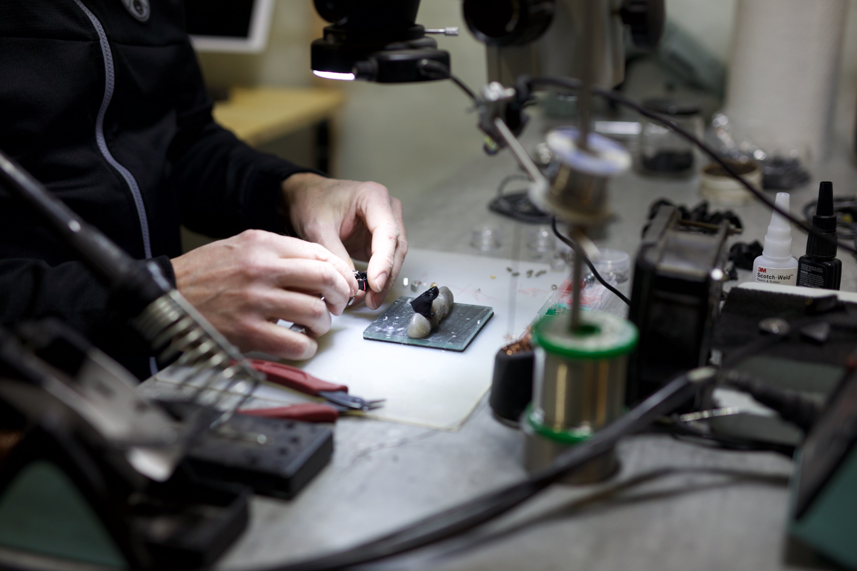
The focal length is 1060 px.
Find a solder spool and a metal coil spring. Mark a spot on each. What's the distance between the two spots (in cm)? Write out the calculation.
Solder spool: pixel (576, 389), depth ≈ 62.7 cm
Metal coil spring: pixel (195, 349), depth ≈ 67.4 cm
Offset in the image plane ≈ 23.6 cm
Depth offset = 67.4 - 62.7 = 4.7 cm
Total distance = √(offset in the image plane² + depth offset²) = √(23.6² + 4.7²) = 24.1 cm
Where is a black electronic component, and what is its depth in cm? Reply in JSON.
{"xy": [673, 298], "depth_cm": 69.0}
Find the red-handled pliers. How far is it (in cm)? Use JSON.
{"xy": [313, 389], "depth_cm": 74.8}
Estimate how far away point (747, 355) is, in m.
0.692
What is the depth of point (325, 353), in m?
0.820
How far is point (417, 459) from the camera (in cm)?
68.3
